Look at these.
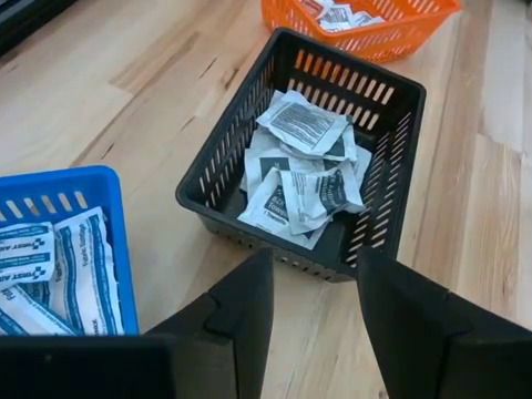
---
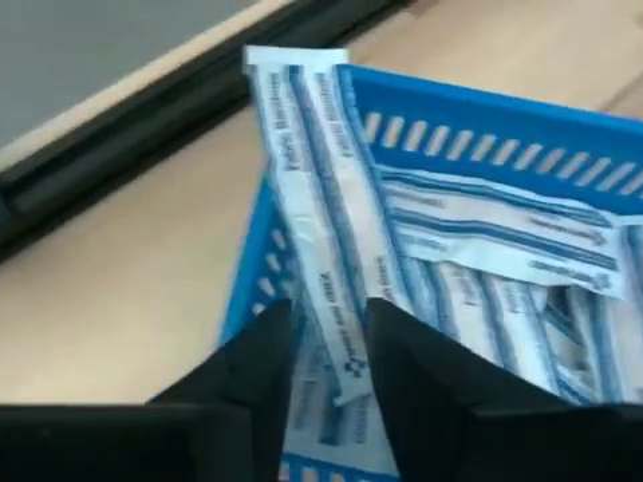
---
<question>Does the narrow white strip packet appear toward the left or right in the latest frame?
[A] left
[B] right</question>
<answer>[B]</answer>
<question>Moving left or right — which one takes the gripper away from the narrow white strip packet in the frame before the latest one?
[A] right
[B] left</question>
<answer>[A]</answer>
